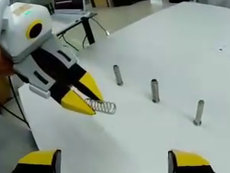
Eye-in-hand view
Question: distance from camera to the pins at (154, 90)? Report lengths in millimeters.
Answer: I'd say 335 mm.

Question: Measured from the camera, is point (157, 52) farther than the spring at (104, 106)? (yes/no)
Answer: Yes.

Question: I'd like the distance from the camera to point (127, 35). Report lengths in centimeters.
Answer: Point (127, 35) sits about 70.1 cm away.

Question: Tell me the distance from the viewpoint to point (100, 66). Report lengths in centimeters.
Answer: About 53.7 cm from the camera.

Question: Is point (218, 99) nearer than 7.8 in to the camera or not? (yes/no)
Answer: No.

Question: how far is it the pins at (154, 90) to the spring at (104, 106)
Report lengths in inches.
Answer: Straight line: 6.0 in.

